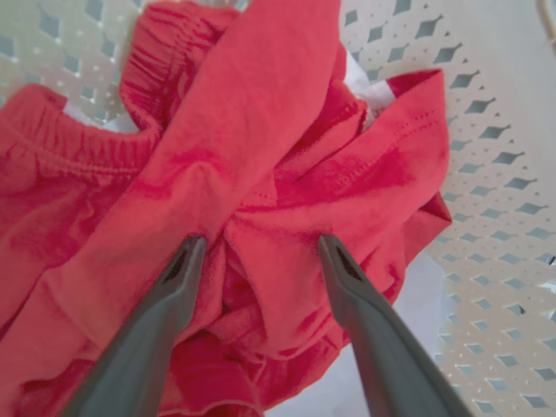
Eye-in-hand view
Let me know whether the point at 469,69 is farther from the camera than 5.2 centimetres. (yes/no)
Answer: Yes.
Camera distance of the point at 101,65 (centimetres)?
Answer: 10.0 centimetres.
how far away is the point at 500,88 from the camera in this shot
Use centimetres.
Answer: 10.6 centimetres.
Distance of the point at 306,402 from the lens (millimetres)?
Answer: 166 millimetres.
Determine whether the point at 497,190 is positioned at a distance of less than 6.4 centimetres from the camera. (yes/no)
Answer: No.
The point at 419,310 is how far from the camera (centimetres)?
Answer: 17.5 centimetres.
